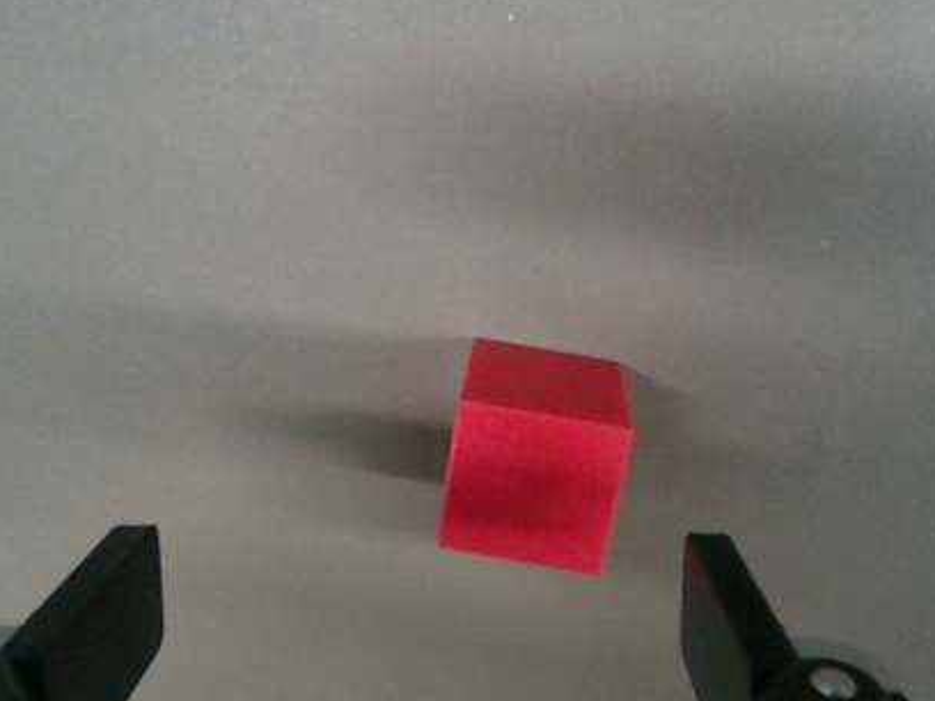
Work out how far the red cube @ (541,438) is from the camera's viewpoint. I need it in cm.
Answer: 16.2
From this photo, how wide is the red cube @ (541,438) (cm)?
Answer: 3.1
